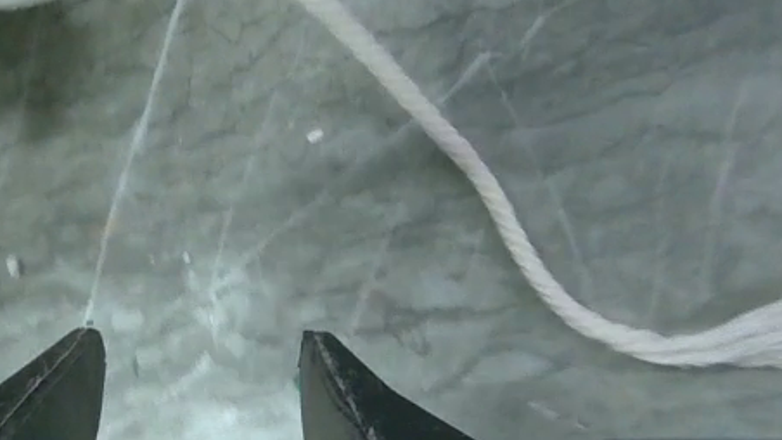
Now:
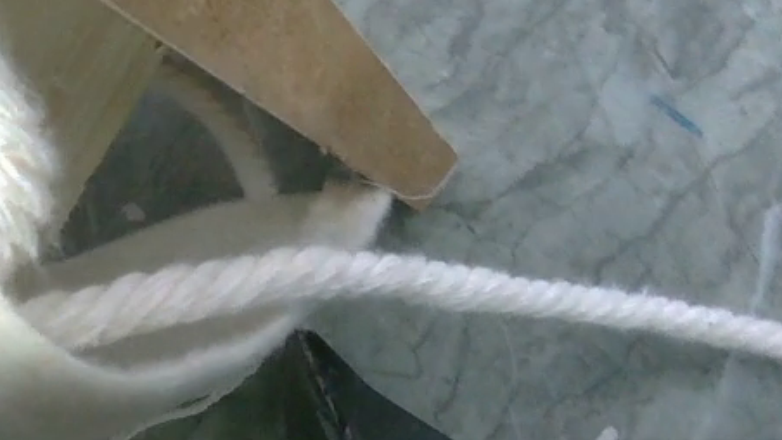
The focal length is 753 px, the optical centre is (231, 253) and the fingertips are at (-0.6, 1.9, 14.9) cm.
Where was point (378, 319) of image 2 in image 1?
out of view
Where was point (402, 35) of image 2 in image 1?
out of view
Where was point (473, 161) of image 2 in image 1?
out of view
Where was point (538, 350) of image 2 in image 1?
[312, 64]
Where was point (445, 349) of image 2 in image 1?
[262, 35]
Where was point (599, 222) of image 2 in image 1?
[394, 7]
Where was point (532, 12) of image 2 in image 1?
out of view
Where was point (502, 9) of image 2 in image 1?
out of view
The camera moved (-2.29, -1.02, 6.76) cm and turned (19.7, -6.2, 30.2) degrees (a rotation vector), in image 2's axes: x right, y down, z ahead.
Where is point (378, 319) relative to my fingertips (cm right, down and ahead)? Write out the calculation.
In image 1: out of view, so can't triangulate
Depth ≈ 14.8 cm
Right of the camera = (x - centre x) · depth / focal length = (378 - 231) · 14.8 / 753 = 2.9 cm
Down from the camera = (y - centre y) · depth / focal length = (319 - 253) · 14.8 / 753 = 1.3 cm
From the fingertips = (right, down, depth) - fingertips = (2.9, 1.3, 14.8) - (-0.6, 1.9, 14.9) = (3.5, -0.6, -0.1) cm
Between the fingers? maybe
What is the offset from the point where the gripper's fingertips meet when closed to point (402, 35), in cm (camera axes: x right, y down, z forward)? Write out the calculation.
In image 1: out of view, so can't triangulate
Depth ≈ 15.2 cm
Right of the camera = (x - centre x) · depth / focal length = (402 - 231) · 15.2 / 753 = 3.5 cm
Down from the camera = (y - centre y) · depth / focal length = (35 - 253) · 15.2 / 753 = -4.4 cm
From the fingertips = (right, down, depth) - fingertips = (3.5, -4.4, 15.2) - (-0.6, 1.9, 14.9) = (4.1, -6.3, 0.3) cm
Between the fingers? no
